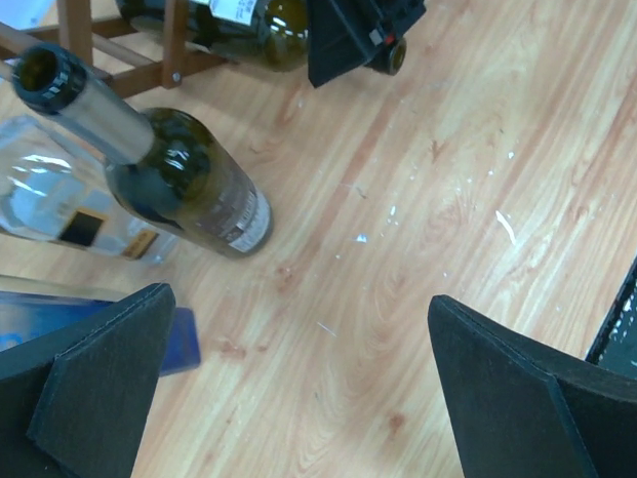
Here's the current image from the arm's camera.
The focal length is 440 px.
Of pixel (465,331) and pixel (576,264), the camera is farther from pixel (576,264).
The distance between the lens and pixel (119,403) is 0.107 m.
In this image, the depth of pixel (432,46) is roughly 0.467 m.
Measured in 3D, the distance from pixel (284,275) to pixel (380,143) is 0.165 m.
Pixel (284,275) is at a depth of 0.440 m.
Relative to the camera, pixel (380,143) sits at a depth of 0.454 m.
In camera coordinates, pixel (529,56) has a depth of 0.453 m.
